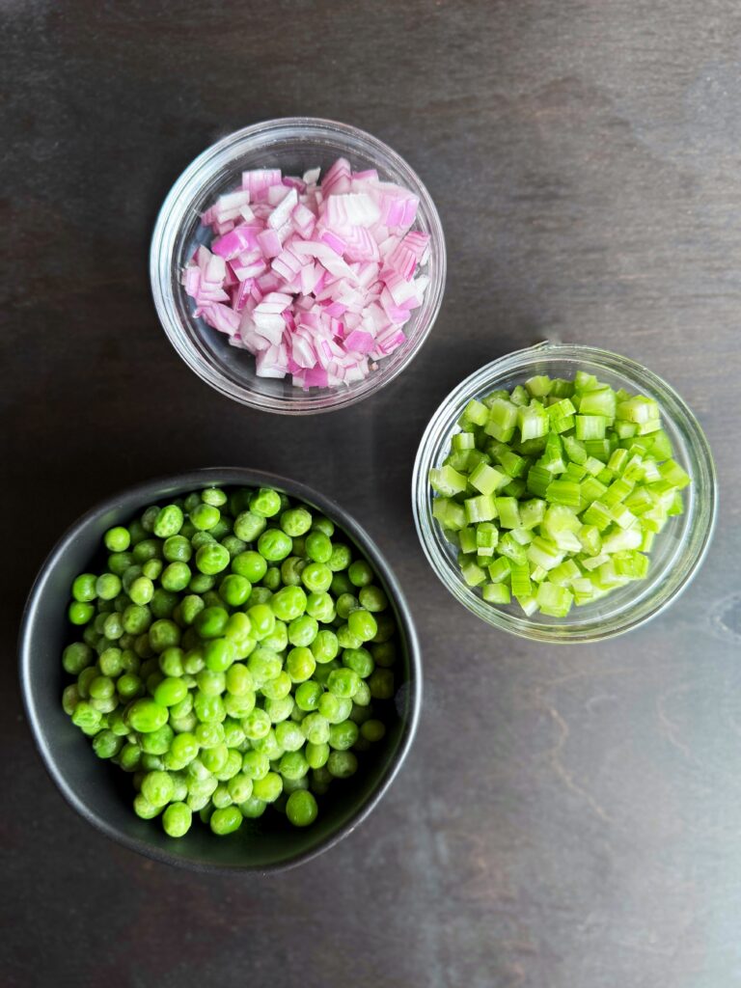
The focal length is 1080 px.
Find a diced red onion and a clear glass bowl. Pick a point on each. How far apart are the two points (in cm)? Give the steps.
Diced red onion: pixel (311, 271), depth: about 32.3 cm
Clear glass bowl: pixel (667, 544), depth: about 34.0 cm
Gap across the image: about 13.8 cm
Depth gap = 34.0 - 32.3 = 1.7 cm
Total distance = sqrt(gap across the image^2 + depth gap^2) = sqrt(13.8^2 + 1.7^2) = 13.9 cm
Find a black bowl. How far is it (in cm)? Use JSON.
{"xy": [115, 784], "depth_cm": 31.2}
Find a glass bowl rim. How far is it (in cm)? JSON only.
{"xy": [489, 381], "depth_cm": 33.8}
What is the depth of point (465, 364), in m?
0.346
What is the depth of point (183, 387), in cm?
34.7
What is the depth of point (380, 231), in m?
0.329
